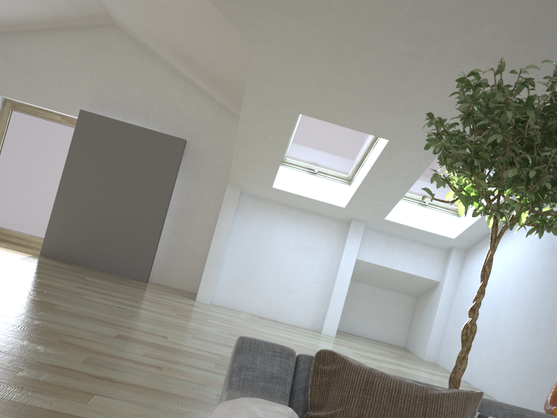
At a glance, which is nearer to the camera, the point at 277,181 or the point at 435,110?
the point at 435,110

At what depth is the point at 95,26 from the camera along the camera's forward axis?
9.28 metres

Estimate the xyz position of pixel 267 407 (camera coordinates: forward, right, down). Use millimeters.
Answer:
(1567, -31, 541)

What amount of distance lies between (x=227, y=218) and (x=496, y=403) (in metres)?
6.50

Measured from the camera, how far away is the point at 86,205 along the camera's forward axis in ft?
28.9

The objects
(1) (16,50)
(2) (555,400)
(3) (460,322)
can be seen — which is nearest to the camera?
(2) (555,400)

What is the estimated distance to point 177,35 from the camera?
7.17 m

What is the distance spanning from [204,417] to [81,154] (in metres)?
6.53

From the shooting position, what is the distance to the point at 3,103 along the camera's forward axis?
9.32 m

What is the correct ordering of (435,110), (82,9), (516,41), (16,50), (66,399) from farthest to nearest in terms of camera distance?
(16,50) → (82,9) → (435,110) → (516,41) → (66,399)

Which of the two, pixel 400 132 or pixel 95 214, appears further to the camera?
pixel 95 214

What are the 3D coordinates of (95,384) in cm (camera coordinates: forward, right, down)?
(324, -103, 98)

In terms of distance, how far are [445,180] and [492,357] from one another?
17.2ft

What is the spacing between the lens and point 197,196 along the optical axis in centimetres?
926

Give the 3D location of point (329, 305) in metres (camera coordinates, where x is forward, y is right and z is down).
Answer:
(8.29, 0.74, 1.38)

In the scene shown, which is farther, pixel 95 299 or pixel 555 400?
pixel 95 299

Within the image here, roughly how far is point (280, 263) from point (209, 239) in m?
1.40

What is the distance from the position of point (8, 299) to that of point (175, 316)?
184 centimetres

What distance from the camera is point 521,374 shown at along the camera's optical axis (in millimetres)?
6108

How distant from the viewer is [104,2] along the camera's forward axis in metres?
8.40

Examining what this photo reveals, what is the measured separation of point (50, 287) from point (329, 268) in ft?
12.9

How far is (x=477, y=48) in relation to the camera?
5.00 meters

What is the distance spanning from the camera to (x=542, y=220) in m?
2.35
